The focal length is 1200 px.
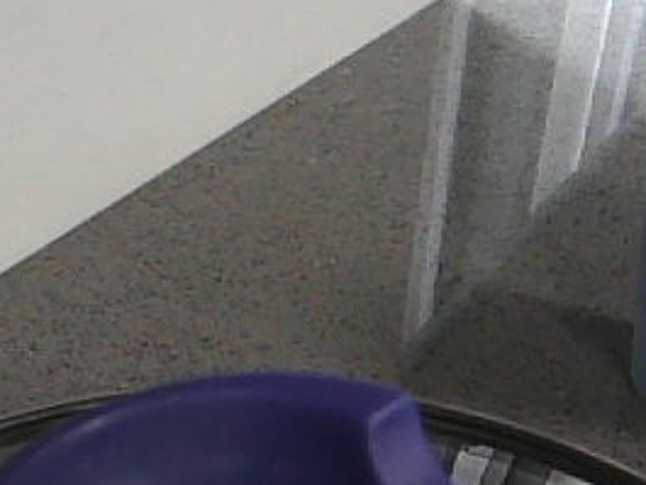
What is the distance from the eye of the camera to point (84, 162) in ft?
1.63

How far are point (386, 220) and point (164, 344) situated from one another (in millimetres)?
130

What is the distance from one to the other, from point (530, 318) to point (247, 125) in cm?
18.8

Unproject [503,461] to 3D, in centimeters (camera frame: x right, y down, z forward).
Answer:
(2.8, 3.4, 18.8)

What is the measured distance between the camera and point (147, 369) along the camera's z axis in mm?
428

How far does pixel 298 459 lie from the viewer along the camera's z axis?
11.9cm

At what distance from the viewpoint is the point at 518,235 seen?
1.709ft

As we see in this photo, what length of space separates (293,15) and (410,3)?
0.13 metres

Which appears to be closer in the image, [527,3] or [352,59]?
[352,59]

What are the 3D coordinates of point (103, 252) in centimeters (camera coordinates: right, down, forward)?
(-9.0, 0.4, 48.9)

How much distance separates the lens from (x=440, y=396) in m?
0.43

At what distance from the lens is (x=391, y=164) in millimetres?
565

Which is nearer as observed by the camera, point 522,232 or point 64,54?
point 64,54

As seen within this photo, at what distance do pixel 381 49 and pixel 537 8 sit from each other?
0.12 meters

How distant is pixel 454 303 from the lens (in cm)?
47.8

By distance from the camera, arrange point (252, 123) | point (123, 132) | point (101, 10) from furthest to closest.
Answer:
point (252, 123) → point (123, 132) → point (101, 10)

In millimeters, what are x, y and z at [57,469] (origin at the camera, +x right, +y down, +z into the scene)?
(-25, 21, 111)

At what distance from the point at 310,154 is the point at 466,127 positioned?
0.274 feet

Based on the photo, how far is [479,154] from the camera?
579 mm

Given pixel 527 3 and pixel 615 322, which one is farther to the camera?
pixel 527 3

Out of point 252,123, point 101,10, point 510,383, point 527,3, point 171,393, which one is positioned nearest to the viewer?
point 171,393

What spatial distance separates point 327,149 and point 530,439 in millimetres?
391

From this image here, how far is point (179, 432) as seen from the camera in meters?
0.12
